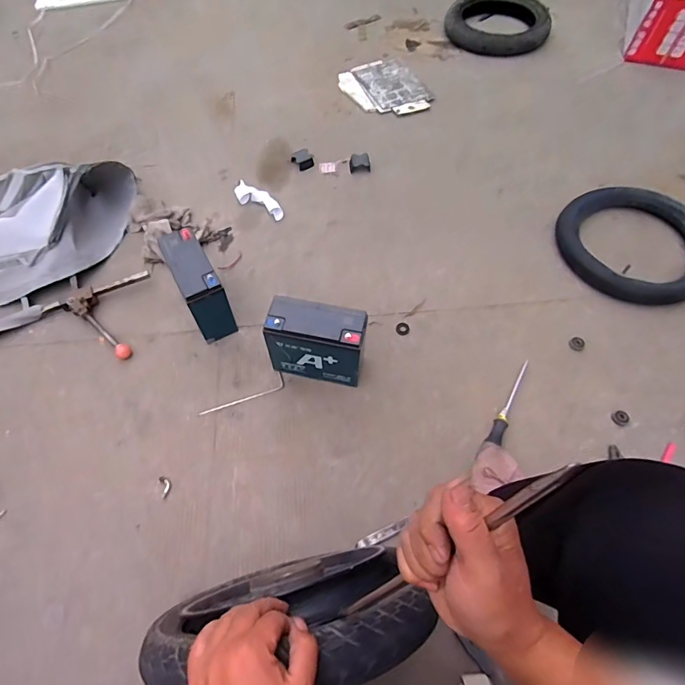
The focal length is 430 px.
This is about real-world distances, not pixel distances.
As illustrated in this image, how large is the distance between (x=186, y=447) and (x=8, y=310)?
583 mm

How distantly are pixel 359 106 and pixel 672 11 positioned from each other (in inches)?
37.70

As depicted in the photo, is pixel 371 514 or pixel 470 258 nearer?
pixel 371 514

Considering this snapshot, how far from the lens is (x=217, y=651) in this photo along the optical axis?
0.362 meters

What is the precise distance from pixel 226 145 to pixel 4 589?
1.165 metres

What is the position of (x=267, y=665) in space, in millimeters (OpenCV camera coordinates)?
(-62, 261, 349)

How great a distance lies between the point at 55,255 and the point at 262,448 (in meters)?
0.672

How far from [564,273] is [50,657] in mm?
1205

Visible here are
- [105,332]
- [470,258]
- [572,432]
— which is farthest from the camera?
[470,258]

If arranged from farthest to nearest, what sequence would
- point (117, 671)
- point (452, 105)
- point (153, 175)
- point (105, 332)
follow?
point (452, 105) → point (153, 175) → point (105, 332) → point (117, 671)

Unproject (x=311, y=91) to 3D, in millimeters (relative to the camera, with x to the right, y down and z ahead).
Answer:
(-106, -820, 1408)

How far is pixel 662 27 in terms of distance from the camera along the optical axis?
1.379 meters

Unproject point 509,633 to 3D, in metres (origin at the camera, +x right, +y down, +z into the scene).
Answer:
(0.102, 0.179, 0.275)

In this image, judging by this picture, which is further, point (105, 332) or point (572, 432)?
point (105, 332)

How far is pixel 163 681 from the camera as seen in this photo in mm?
406

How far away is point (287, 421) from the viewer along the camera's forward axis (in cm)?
84.7

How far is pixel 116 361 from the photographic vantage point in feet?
2.944

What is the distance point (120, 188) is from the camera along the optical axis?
112.6cm

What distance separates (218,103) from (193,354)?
0.915 metres

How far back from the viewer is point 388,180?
1.240m

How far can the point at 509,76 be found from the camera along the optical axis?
4.907ft

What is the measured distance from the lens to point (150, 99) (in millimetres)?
1368
